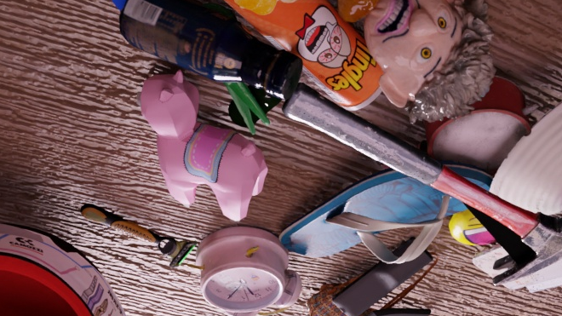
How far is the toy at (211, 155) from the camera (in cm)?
79.1
